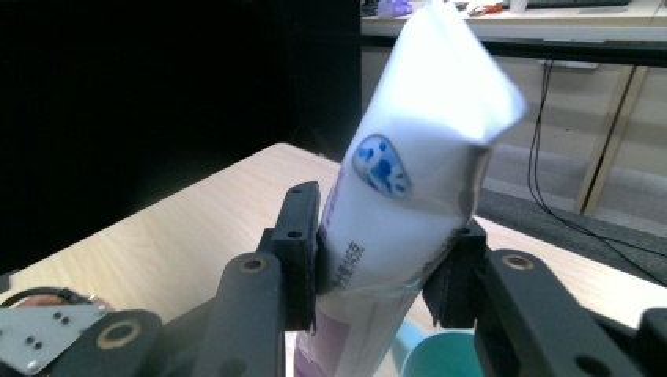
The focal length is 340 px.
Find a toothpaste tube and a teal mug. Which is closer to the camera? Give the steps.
Toothpaste tube: at (447, 104), depth ≈ 5.9 cm
Teal mug: at (436, 355), depth ≈ 25.0 cm
Depths: 5.9 < 25.0
Answer: toothpaste tube
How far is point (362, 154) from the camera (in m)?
0.069
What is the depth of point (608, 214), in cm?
138.4
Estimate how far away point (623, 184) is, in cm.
130.6
